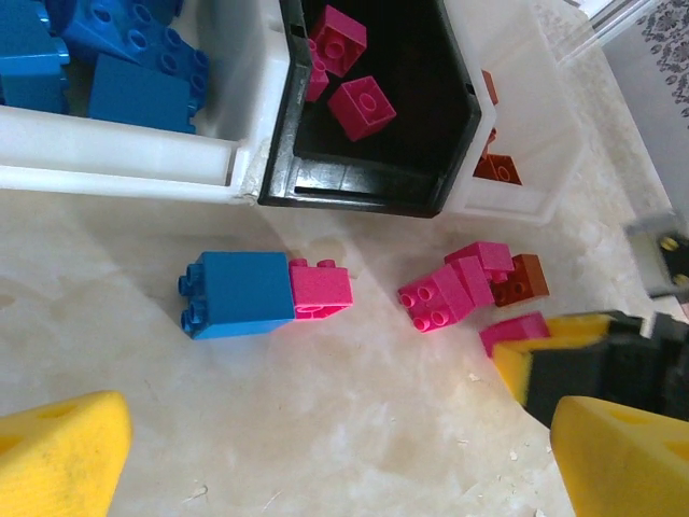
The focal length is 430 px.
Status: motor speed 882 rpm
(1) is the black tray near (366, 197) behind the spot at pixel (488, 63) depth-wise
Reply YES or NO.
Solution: NO
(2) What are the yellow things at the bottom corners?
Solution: They are the fingertips of a gripper.
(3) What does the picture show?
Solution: Blue, pink and reddish-brown toy bricks lie on a pale mottled surface and in bins, with yellow-tipped grippers nearby.
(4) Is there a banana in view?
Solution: No, there is no banana in view.
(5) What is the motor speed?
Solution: 882 rpm
